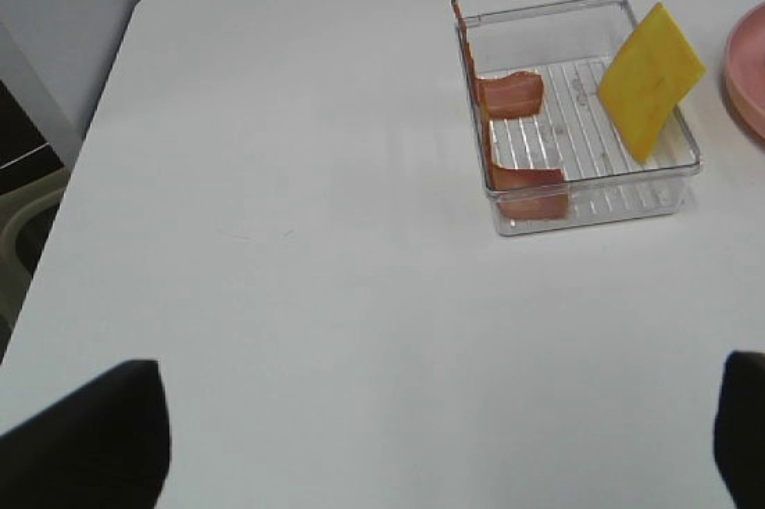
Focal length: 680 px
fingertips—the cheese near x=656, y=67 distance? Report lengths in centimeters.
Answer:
39.9 cm
